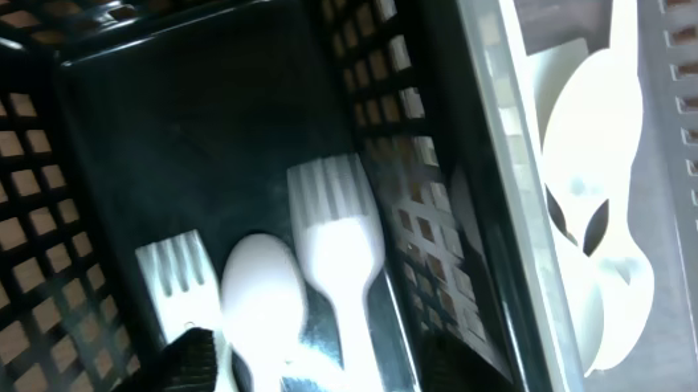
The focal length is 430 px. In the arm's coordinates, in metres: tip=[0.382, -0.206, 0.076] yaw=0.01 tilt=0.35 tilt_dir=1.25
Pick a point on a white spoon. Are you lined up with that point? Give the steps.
White spoon: pixel (261, 280)
Going straight down, the gripper lands at: (285, 263)
Offset right in the image ≈ -0.009 m
Offset up in the image ≈ -0.005 m
Image right, in the arm's axes = (cos(yaw), sin(yaw)) = (cos(0.01), sin(0.01)) = (1.000, 0.010)
Image up, in the arm's axes = (-sin(yaw), cos(yaw)) = (-0.010, 1.000)
Move = offset right × image right + offset up × image up = -0.009 × (1.000, 0.010) + (-0.005) × (-0.010, 1.000) = (-0.009, -0.005) m
New position = tip + move = (0.382, -0.206) + (-0.009, -0.005) = (0.373, -0.211) m
Distance to move = √((-0.009)² + (-0.005)²) = 0.010 m
Lined up (within 0.02 m)? 0.010 < 0.02, so yes
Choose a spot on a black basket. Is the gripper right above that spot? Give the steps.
Black basket: pixel (114, 90)
Going straight down, the gripper lands at: (285, 263)
Offset right in the image ≈ -0.063 m
Offset up in the image ≈ 0.065 m
Image right, in the arm's axes = (cos(yaw), sin(yaw)) = (cos(0.01), sin(0.01)) = (1.000, 0.010)
Image up, in the arm's axes = (-sin(yaw), cos(yaw)) = (-0.010, 1.000)
Move = offset right × image right + offset up × image up = -0.063 × (1.000, 0.010) + 0.065 × (-0.010, 1.000) = (-0.064, 0.064) m
New position = tip + move = (0.382, -0.206) + (-0.064, 0.064) = (0.318, -0.142) m
Distance to move = √((-0.064)² + 0.064²) = 0.091 m
Lined up (within 0.02 m)? 0.091 ≥ 0.02, so no
